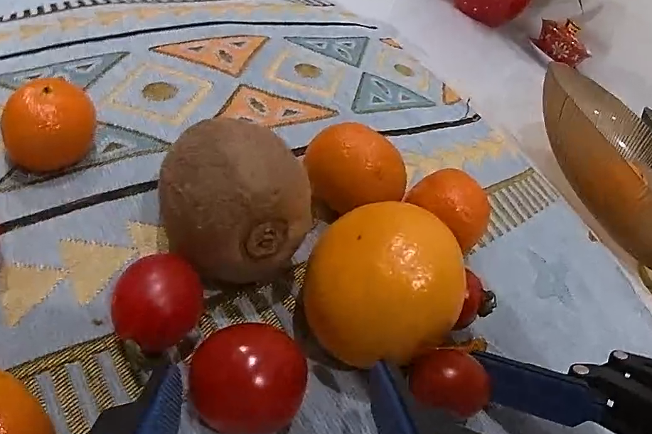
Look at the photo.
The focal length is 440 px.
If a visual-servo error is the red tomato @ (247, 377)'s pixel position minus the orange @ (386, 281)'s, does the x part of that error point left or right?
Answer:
Left
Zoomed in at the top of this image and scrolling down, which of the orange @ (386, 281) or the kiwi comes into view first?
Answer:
The kiwi
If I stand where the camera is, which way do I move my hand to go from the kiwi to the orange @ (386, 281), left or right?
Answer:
Right
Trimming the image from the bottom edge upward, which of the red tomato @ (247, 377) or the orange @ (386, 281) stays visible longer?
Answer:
The orange
